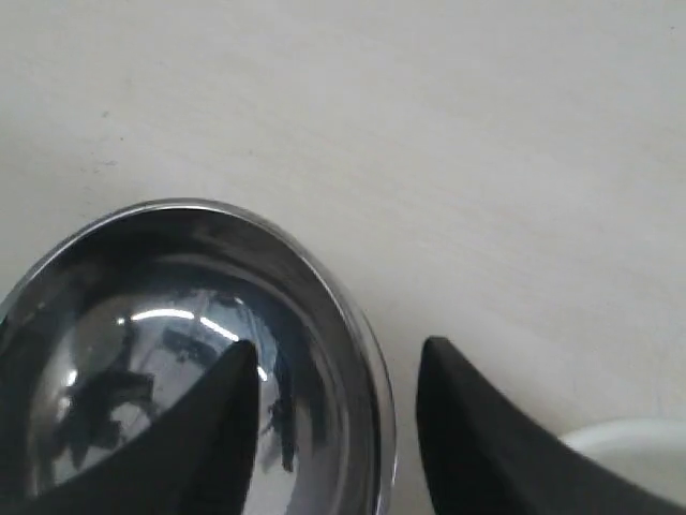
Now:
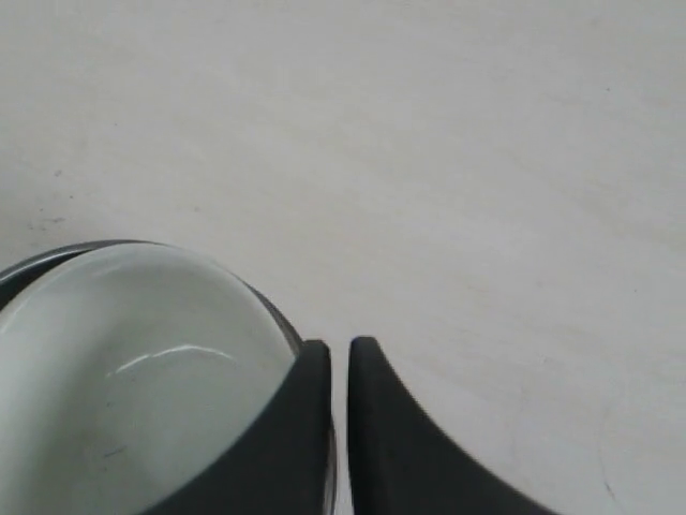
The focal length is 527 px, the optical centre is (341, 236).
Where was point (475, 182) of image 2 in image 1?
[536, 126]
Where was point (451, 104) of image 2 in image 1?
[510, 44]
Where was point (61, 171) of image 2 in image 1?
[109, 112]
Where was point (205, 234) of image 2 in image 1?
[261, 178]
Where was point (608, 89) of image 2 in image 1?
[671, 30]
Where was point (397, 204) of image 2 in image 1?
[455, 148]
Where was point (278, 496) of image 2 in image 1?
on the gripper
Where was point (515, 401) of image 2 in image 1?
[576, 342]
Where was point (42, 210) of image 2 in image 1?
[92, 153]
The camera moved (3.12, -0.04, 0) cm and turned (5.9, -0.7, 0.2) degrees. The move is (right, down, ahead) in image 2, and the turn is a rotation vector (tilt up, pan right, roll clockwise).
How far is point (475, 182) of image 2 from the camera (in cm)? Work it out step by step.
Match in image 1: (536, 126)
Lens distortion: small
Without the rotation = (536, 126) rotated by (-5.9, 0.7, -0.2) degrees = (540, 181)
Disparity in x = 540 − 475 = 65 px
Pixels from centre = 540 − 341 = 199 px
Depth = (focal length × move right − pixels from centre × move ahead) ÷ disparity = (527 × 3.12 − 199 × 0) ÷ 65 = (1644.24 − 0) ÷ 65 = 1644.24 ÷ 65 = 25.3 cm
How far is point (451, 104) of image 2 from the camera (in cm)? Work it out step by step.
Match in image 1: (510, 44)
Lens distortion: small
Without the rotation = (510, 44) rotated by (-5.9, 0.7, -0.2) degrees = (511, 102)
Disparity in x = 511 − 451 = 60 px
Pixels from centre = 511 − 341 = 170 px
Depth = (focal length × move right − pixels from centre × move ahead) ÷ disparity = (527 × 3.12 − 170 × 0) ÷ 60 = (1644.24 − 0) ÷ 60 = 1644.24 ÷ 60 = 27.4 cm
